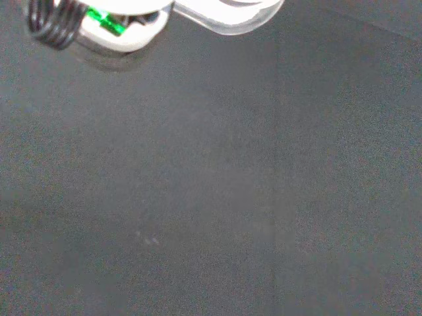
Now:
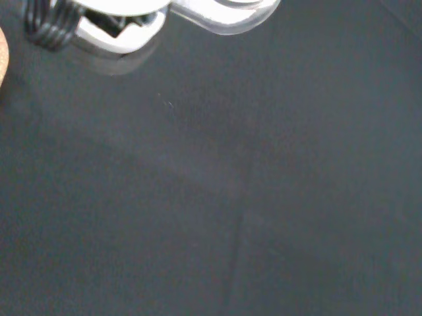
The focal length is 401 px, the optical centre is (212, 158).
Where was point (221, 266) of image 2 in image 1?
out of view
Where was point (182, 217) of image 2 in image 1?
out of view
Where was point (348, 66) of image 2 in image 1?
[387, 125]
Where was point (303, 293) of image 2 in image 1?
out of view
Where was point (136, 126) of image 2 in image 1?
[111, 283]
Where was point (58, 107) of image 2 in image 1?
[13, 288]
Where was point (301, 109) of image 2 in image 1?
[332, 196]
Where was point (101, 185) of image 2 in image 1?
out of view
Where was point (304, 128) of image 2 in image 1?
[343, 219]
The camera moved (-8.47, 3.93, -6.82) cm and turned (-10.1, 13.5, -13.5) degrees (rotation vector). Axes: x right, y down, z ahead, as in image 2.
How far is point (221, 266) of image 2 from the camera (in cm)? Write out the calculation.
Match in image 1: out of view, so can't triangulate
Depth ~ 35.1 cm
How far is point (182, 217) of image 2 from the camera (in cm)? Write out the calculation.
Match in image 1: out of view, so can't triangulate
Depth ~ 34.1 cm
